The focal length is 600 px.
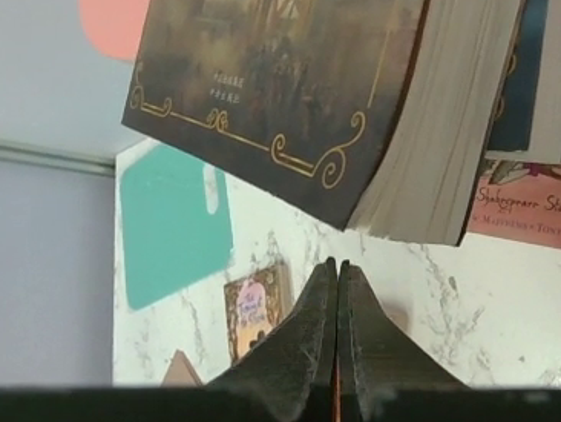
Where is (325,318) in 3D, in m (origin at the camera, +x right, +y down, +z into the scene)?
(0.008, 0.019, 0.108)

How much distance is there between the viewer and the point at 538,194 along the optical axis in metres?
0.298

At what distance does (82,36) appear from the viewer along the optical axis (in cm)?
72.4

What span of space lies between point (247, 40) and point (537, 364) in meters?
0.436

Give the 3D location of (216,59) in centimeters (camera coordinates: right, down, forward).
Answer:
(-1.9, -4.5, 18.0)

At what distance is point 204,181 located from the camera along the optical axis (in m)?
0.910

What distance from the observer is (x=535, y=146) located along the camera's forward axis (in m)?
0.127

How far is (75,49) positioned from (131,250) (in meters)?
0.401

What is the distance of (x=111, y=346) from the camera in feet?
3.591

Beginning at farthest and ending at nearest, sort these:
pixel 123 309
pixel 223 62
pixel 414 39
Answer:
pixel 123 309 → pixel 223 62 → pixel 414 39

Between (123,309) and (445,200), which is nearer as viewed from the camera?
(445,200)

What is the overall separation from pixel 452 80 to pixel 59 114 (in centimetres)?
91.7

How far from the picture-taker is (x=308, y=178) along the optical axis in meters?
0.131

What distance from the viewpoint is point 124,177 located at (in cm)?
110.5

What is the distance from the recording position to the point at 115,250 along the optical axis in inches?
43.85

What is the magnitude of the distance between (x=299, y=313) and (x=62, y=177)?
1.091 meters

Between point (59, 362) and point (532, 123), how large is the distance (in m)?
1.064

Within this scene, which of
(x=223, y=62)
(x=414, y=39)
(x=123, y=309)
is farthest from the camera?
(x=123, y=309)

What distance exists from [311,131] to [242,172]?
0.098ft

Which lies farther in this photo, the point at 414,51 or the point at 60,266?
the point at 60,266

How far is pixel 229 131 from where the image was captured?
168 mm

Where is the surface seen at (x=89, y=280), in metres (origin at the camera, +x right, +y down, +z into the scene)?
(-0.341, 0.124, 1.124)

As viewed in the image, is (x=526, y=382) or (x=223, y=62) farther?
(x=526, y=382)
